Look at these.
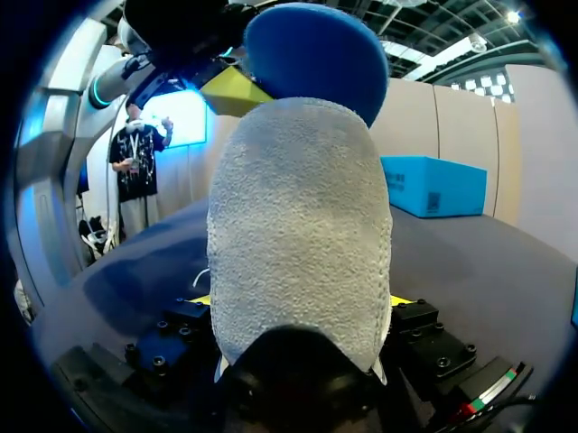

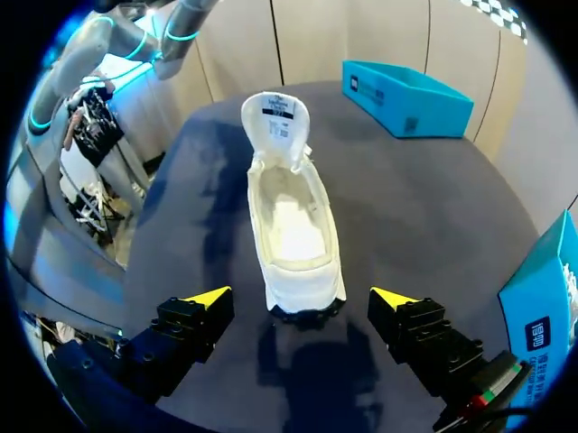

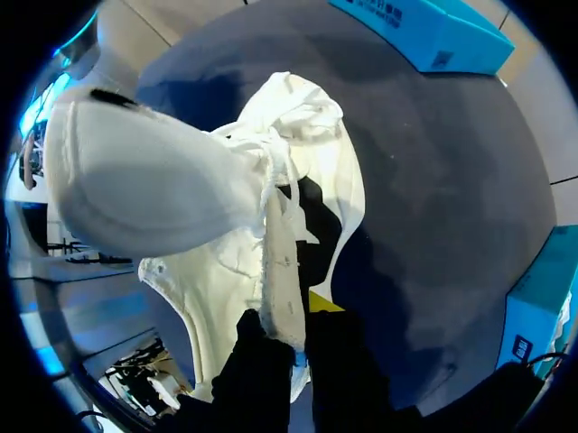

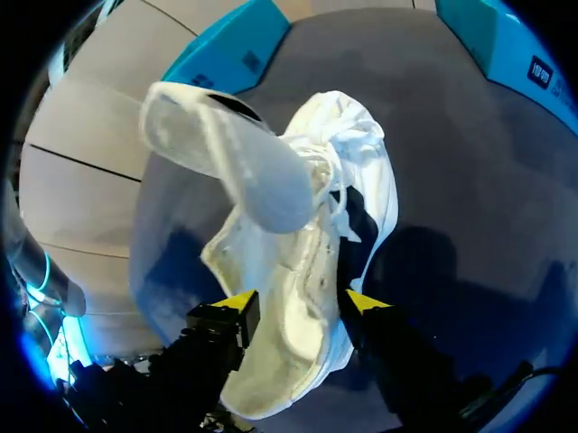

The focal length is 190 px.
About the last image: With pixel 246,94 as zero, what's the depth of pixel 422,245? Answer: -6.0in
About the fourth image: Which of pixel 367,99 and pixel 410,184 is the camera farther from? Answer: Pixel 367,99
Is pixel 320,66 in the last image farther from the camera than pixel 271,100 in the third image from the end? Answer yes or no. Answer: Yes
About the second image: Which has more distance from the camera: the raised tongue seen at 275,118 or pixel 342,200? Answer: Pixel 342,200
